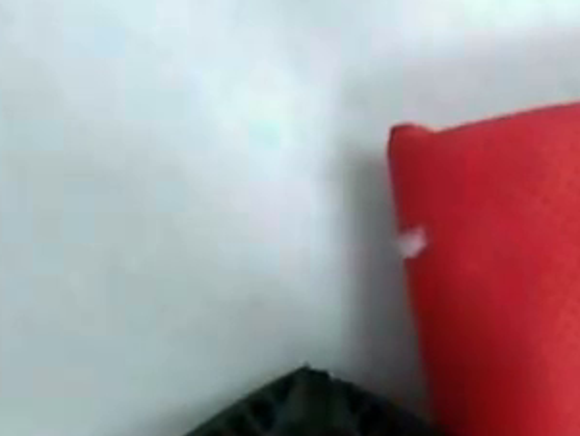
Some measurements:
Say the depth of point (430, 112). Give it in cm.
Around 12.7 centimetres
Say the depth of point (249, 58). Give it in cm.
Around 12.6 centimetres
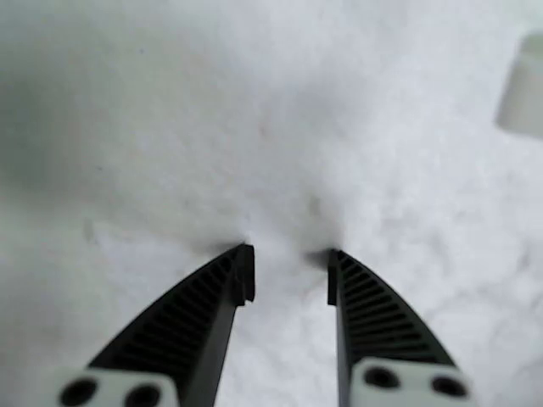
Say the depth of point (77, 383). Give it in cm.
Around 7.3 centimetres
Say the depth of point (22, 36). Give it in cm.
Around 11.2 centimetres
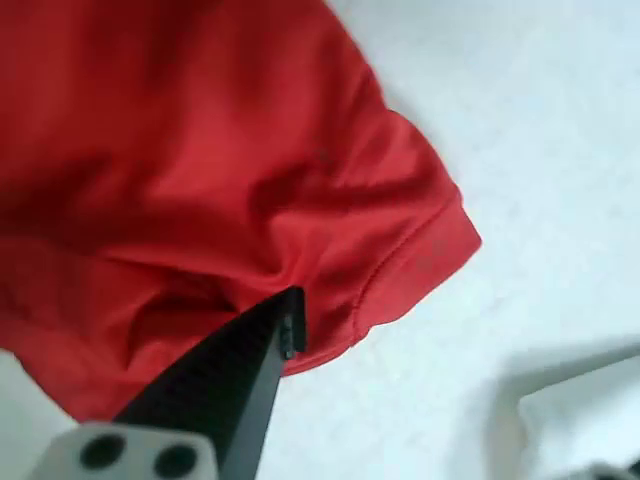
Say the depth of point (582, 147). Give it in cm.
Around 19.7 centimetres
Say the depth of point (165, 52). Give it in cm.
Around 16.7 centimetres
